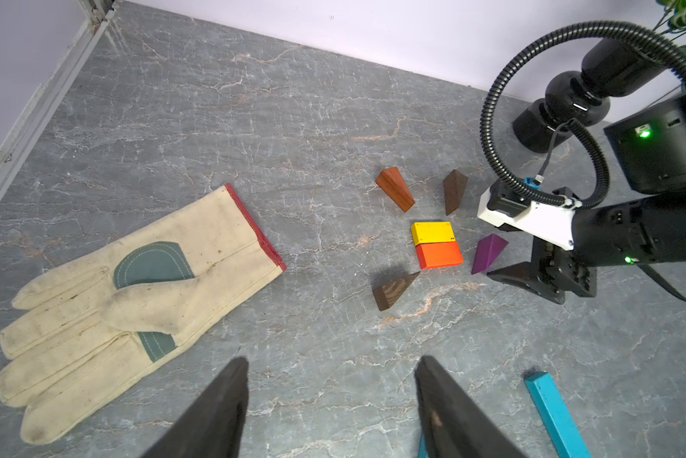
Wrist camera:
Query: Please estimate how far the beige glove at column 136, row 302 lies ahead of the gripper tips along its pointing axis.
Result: 12.8 cm
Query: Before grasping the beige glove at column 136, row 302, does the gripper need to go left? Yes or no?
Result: Yes
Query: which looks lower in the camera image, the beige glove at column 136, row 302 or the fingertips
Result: The fingertips
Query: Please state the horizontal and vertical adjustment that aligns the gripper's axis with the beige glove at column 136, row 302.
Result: Left: 18.5 cm; down: 8.6 cm
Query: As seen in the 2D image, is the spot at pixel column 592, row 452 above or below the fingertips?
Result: Below
